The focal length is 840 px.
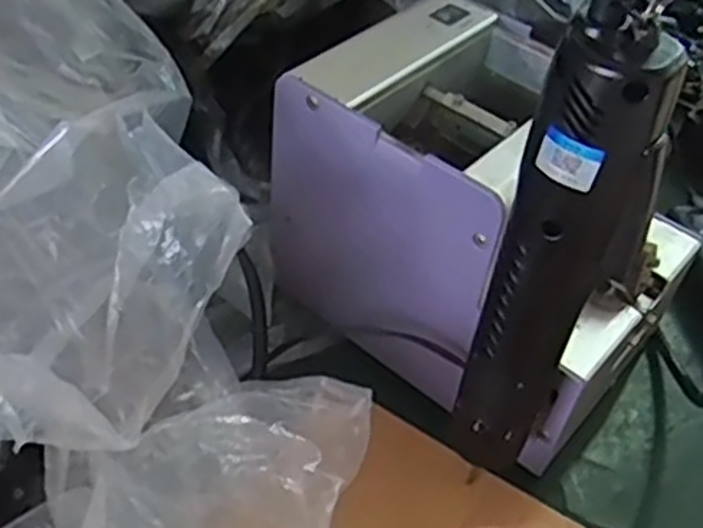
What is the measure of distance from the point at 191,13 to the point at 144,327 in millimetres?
210

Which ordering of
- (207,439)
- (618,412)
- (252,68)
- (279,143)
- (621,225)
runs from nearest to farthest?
(621,225)
(207,439)
(279,143)
(618,412)
(252,68)

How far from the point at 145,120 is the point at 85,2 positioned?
12.8 cm

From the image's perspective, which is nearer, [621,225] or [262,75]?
[621,225]

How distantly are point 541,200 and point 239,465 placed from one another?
6.07 inches

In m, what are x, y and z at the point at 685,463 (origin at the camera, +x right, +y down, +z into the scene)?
(0.172, 0.103, 0.437)

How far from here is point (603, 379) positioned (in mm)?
411

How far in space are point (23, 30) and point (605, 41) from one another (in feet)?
0.924

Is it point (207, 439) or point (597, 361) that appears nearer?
point (207, 439)

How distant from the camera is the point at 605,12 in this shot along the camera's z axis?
0.244 metres

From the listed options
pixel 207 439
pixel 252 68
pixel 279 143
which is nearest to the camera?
pixel 207 439

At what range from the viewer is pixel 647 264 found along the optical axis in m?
0.401

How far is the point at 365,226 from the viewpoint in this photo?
1.305 feet

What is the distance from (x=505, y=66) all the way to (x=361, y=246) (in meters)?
0.128

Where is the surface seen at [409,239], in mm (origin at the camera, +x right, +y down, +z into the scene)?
(26, -11, 381)

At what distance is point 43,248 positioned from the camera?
0.346m

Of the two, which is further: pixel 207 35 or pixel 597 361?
pixel 207 35

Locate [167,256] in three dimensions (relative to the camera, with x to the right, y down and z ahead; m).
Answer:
(-0.072, -0.003, 0.328)

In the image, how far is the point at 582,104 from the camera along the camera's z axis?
24.7 centimetres

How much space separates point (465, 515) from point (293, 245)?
160 mm

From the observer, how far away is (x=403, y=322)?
0.418m

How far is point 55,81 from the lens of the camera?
389mm

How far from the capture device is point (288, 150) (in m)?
0.407
